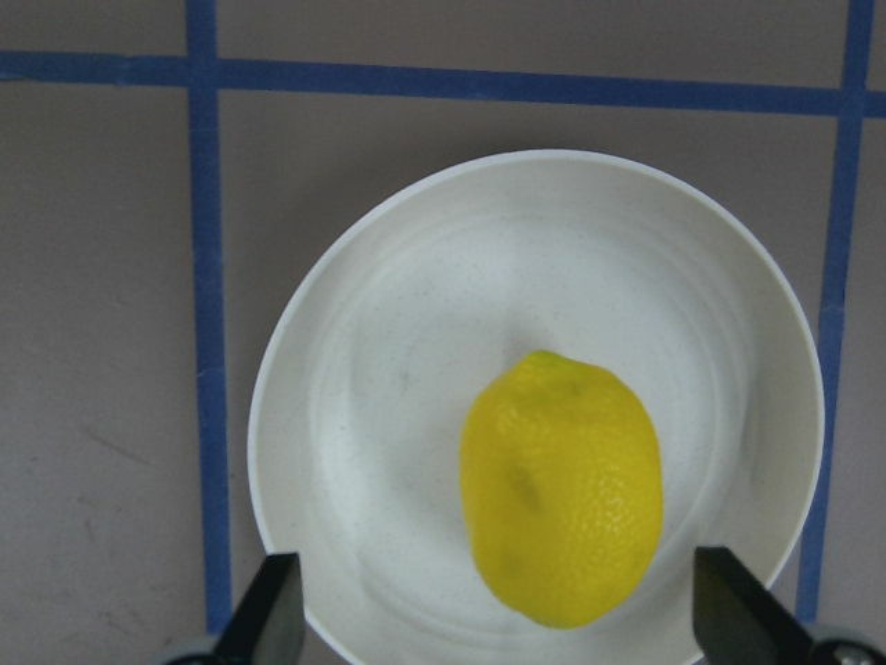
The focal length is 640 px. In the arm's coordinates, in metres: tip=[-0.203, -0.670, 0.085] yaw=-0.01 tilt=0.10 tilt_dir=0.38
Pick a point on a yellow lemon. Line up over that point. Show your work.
Yellow lemon: pixel (559, 485)
Spot straight below the gripper: (475, 517)
Gap right in the image ≈ 0.022 m
Gap up in the image ≈ 0.013 m
Image right, in the arm's axes = (cos(yaw), sin(yaw)) = (cos(-0.01), sin(-0.01)) = (1.000, -0.010)
Image up, in the arm's axes = (-sin(yaw), cos(yaw)) = (0.010, 1.000)
Move = gap right × image right + gap up × image up = 0.022 × (1.000, -0.010) + 0.013 × (0.010, 1.000) = (0.022, 0.013) m
New position = tip + move = (-0.203, -0.670) + (0.022, 0.013) = (-0.181, -0.657) m
Distance to move = √(0.022² + 0.013²) = 0.026 m
Lined up before moving (within 0.02 m)? 0.026 ≥ 0.02, so no
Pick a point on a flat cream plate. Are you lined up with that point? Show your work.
Flat cream plate: pixel (388, 417)
Spot straight below the gripper: (475, 517)
Gap right in the image ≈ -0.025 m
Gap up in the image ≈ 0.023 m
Image right, in the arm's axes = (cos(yaw), sin(yaw)) = (cos(-0.01), sin(-0.01)) = (1.000, -0.010)
Image up, in the arm's axes = (-sin(yaw), cos(yaw)) = (0.010, 1.000)
Move = gap right × image right + gap up × image up = -0.025 × (1.000, -0.010) + 0.023 × (0.010, 1.000) = (-0.025, 0.023) m
New position = tip + move = (-0.203, -0.670) + (-0.025, 0.023) = (-0.228, -0.647) m
Distance to move = √((-0.025)² + 0.023²) = 0.034 m
Lined up (within 0.02 m)? 0.034 ≥ 0.02, so no
